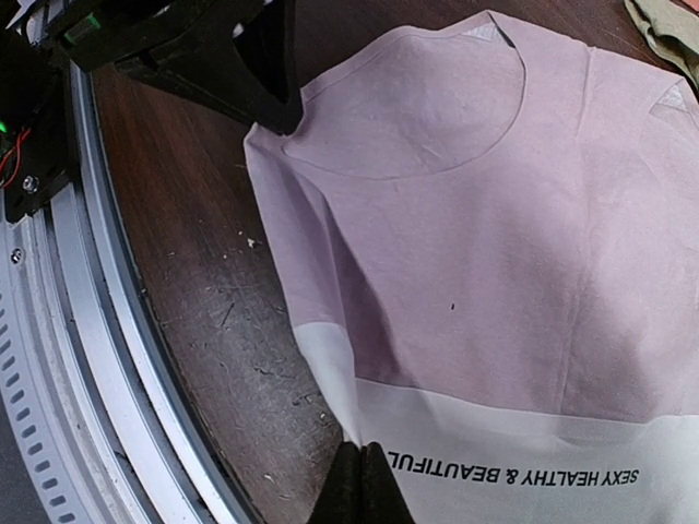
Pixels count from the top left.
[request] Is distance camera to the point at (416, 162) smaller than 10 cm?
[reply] no
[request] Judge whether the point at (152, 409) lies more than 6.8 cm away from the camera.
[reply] yes
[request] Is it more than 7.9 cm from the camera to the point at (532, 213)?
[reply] yes
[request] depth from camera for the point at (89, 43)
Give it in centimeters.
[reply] The depth is 9 cm.
